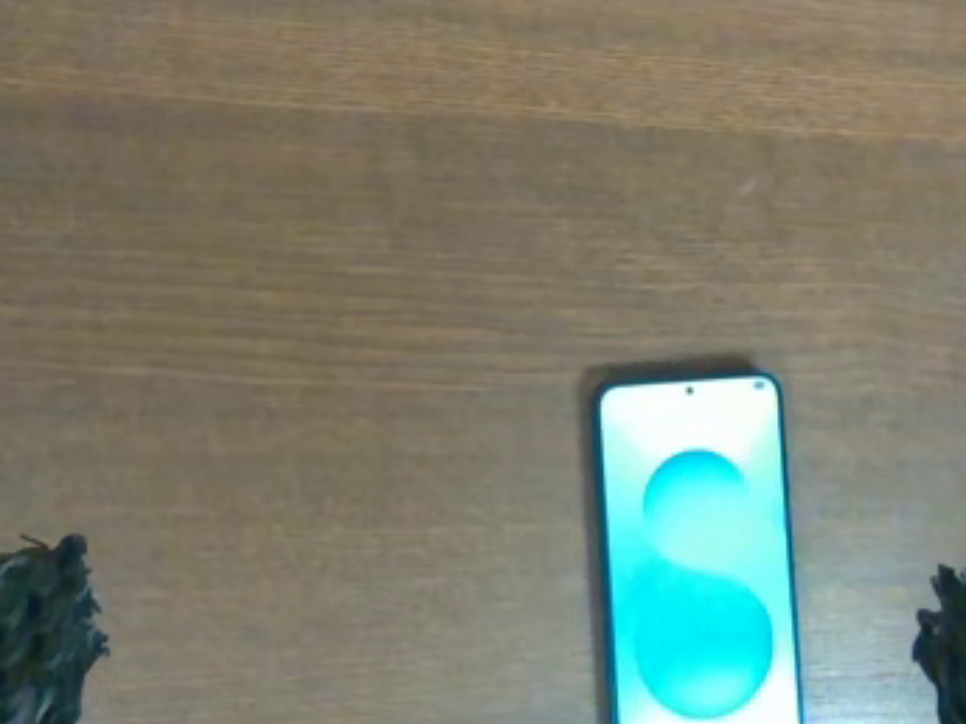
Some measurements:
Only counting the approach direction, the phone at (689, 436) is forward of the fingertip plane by 22.0 cm.
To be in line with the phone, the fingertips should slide 6.3 cm right.
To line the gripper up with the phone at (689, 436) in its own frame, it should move 6.3 cm right and 13.5 cm down.
